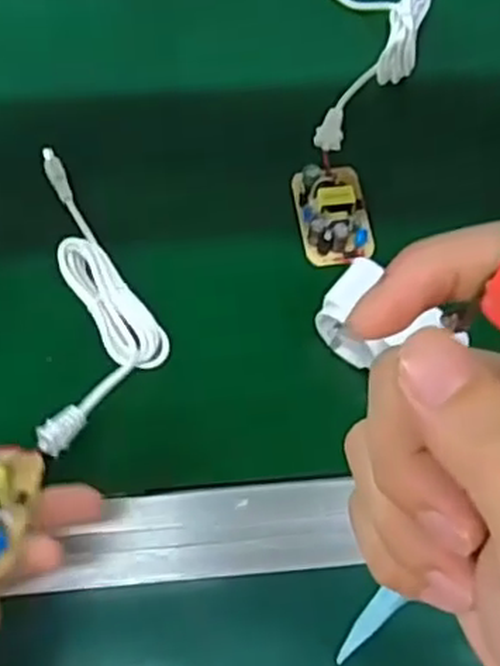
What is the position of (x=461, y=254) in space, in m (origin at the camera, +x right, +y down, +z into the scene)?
(0.048, -0.018, 0.181)

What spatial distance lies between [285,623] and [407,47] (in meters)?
0.345

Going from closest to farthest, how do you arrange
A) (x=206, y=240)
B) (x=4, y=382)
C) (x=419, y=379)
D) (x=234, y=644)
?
(x=419, y=379) → (x=234, y=644) → (x=206, y=240) → (x=4, y=382)

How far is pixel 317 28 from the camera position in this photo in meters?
0.539

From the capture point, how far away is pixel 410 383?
0.538 ft

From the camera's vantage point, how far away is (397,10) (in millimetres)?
508

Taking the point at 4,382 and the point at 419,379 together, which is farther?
the point at 4,382

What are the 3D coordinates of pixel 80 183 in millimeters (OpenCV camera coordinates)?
(-115, -102, 537)

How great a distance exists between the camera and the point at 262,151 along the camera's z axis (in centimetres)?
54.9

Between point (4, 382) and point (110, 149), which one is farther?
point (4, 382)

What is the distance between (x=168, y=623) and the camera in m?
0.348

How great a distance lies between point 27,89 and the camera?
54.2 cm

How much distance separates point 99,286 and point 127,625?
0.544ft

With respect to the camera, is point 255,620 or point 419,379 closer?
point 419,379

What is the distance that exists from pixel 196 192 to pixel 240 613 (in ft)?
0.994

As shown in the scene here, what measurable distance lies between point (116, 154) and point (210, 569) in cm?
30.9

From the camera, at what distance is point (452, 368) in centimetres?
16.4

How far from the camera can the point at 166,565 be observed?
1.173ft

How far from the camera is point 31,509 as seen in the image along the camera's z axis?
1.036ft

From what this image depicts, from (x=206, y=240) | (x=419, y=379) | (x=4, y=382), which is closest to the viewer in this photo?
(x=419, y=379)

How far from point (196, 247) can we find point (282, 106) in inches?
4.52

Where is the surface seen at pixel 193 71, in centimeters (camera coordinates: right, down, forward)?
(-3.9, -18.1, 54.9)

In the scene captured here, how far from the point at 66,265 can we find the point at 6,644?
18.4 cm
